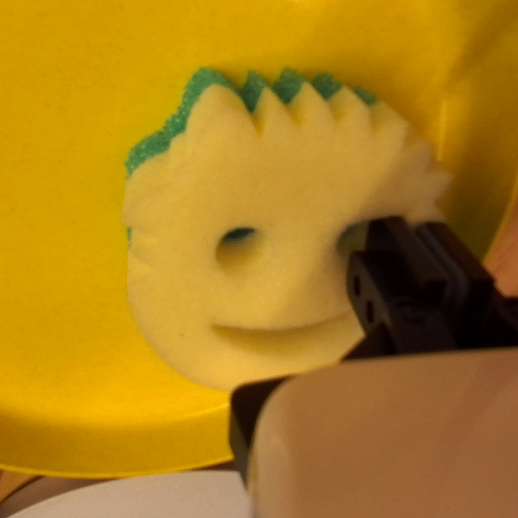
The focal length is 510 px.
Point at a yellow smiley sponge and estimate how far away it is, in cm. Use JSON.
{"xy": [282, 160], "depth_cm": 13.7}
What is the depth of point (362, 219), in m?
0.148
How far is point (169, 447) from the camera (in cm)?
22.7
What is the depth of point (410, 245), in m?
0.129
